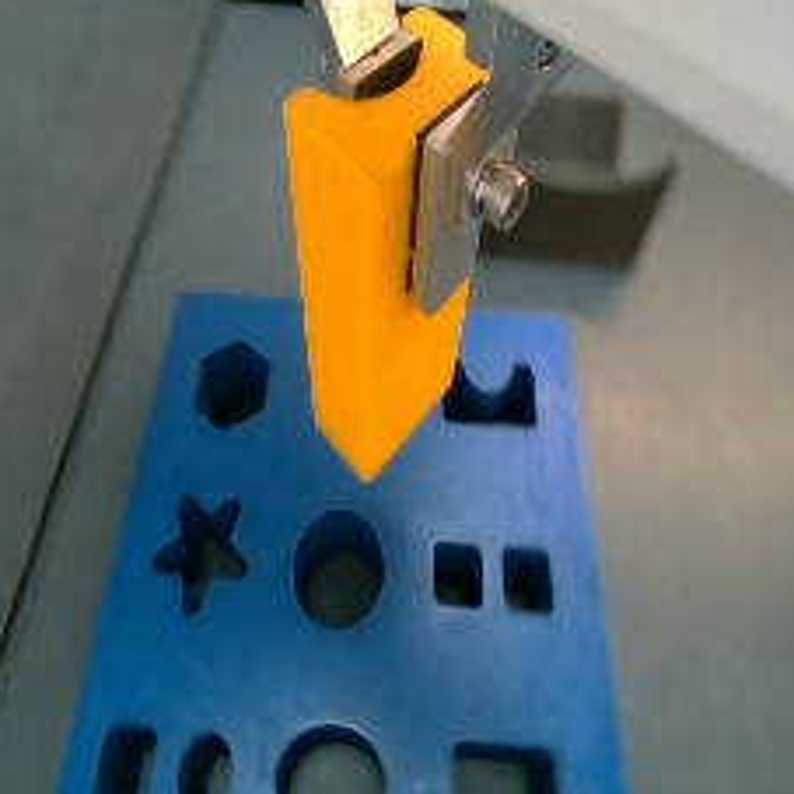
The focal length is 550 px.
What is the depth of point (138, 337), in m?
0.372
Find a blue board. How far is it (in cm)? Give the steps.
Location: (480, 638)
Endpoints: (120, 547), (592, 547)
Apparent size = 592 - 120 = 472 px
True size ~ 22.7 cm
Depth = focal length * true size / apparent size = 550 * 22.7 / 472 = 26.5 cm
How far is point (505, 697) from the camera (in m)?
0.234
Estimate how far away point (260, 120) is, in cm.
46.9
